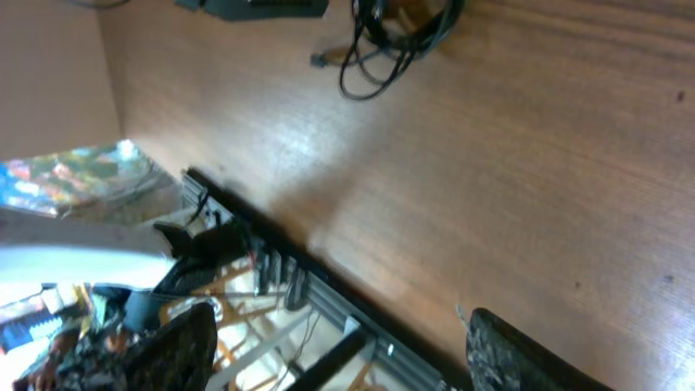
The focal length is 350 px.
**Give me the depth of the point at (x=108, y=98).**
32.8 in

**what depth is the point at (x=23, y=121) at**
29.1 in

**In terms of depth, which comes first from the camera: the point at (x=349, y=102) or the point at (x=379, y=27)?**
the point at (x=379, y=27)

